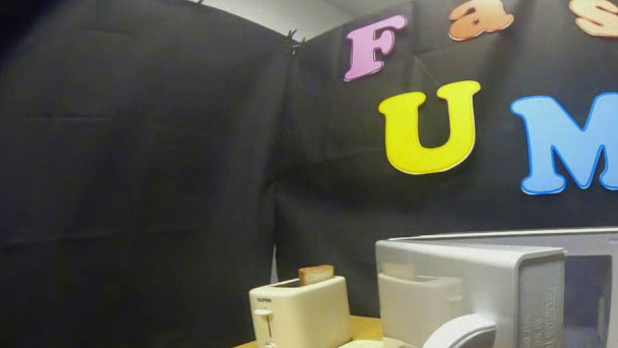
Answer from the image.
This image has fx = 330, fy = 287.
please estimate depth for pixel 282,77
138.2 cm.
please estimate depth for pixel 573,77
63.7 cm.
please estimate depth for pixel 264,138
127.0 cm.
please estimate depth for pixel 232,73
123.2 cm.
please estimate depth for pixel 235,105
121.8 cm.
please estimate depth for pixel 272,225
120.7 cm.
